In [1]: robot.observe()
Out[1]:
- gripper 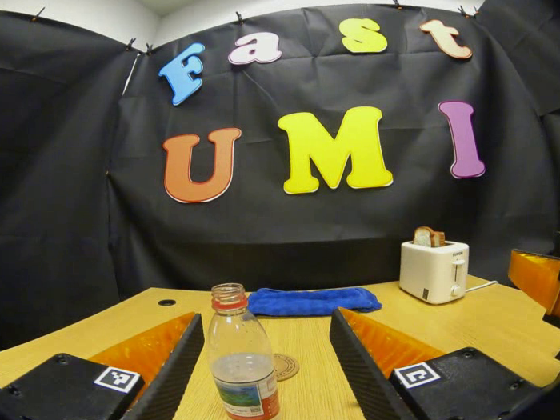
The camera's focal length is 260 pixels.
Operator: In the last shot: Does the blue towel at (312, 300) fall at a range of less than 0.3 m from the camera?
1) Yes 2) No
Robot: 2
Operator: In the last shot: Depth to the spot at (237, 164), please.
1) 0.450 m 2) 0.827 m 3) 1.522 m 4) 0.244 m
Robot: 2
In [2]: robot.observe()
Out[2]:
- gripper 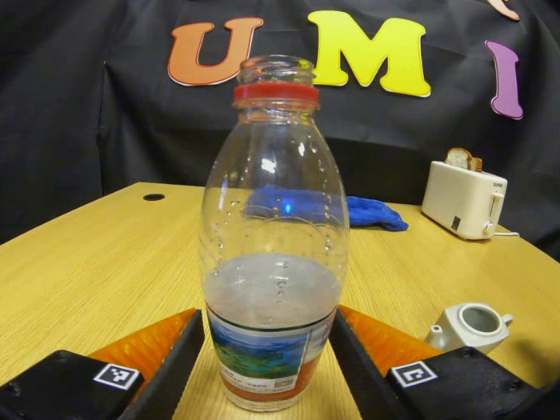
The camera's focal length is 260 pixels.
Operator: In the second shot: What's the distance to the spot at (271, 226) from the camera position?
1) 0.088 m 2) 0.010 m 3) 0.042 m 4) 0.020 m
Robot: 1
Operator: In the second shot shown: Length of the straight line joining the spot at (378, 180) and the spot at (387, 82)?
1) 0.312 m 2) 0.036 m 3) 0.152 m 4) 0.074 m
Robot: 1
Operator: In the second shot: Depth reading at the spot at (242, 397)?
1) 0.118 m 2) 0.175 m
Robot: 1
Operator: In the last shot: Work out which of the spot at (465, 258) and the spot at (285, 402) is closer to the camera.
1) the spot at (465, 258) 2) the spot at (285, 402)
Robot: 2
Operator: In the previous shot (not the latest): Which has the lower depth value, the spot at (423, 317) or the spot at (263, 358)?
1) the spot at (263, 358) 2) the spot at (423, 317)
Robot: 1
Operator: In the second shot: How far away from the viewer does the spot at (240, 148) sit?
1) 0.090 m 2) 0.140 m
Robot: 1
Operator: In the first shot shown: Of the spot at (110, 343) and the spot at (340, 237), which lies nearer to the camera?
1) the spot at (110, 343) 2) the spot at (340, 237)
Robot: 1
